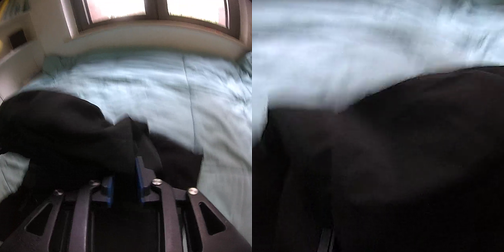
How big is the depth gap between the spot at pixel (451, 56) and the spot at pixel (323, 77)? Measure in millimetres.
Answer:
214mm
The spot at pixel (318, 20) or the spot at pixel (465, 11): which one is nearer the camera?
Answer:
The spot at pixel (318, 20)
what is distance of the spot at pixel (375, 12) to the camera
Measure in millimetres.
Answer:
599mm
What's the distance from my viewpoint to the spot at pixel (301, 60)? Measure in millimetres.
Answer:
391mm
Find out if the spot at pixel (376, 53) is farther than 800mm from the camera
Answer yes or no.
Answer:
No
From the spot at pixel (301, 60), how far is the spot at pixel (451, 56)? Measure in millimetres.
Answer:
377mm
